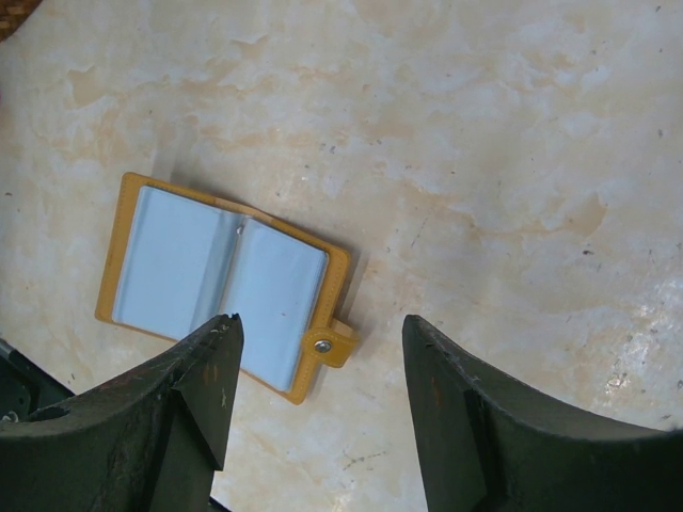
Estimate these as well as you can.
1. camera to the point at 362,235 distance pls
Estimated at 0.269m.
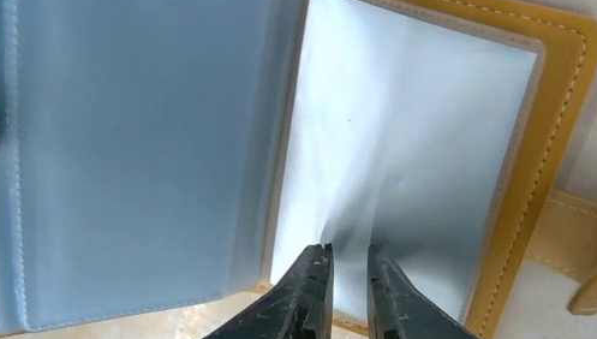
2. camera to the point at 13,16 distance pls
Estimated at 0.105m.
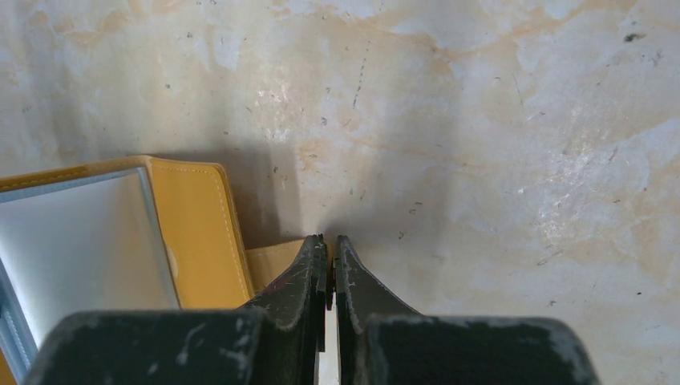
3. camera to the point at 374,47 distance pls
Estimated at 0.124m.
